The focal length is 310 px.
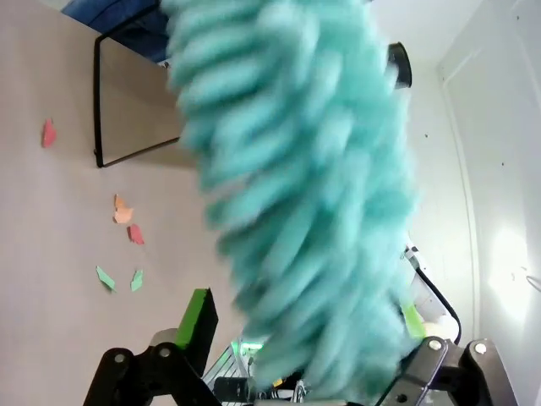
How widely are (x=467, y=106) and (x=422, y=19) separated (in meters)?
1.14

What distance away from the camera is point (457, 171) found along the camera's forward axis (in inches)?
129.63

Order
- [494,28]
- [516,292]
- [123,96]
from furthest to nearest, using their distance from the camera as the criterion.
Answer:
[516,292] > [494,28] > [123,96]

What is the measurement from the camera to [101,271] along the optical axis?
33.7 centimetres

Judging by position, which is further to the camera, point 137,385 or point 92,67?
point 92,67

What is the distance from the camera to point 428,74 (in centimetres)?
332.1

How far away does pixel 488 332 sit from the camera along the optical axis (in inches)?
116.43

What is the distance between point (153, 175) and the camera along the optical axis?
1.587 ft

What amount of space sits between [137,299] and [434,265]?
3796 mm

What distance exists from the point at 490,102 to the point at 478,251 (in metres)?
1.85

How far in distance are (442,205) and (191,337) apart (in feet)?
12.78

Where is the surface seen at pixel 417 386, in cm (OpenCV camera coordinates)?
(4.2, 5.1, 7.0)

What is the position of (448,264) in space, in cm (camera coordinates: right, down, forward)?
(222.8, 70.9, 335.4)

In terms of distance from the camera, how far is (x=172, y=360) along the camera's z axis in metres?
0.09

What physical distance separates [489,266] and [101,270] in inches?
152.92

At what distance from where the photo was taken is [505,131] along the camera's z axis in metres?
2.21

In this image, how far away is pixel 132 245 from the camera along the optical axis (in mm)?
403

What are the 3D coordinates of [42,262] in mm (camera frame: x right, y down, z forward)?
(-237, 57, 254)

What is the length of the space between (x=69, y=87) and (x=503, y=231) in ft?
11.54

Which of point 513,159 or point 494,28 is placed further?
point 513,159

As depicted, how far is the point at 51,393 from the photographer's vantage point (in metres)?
0.21

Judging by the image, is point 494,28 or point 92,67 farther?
point 494,28

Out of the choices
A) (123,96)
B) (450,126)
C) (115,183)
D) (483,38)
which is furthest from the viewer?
(450,126)
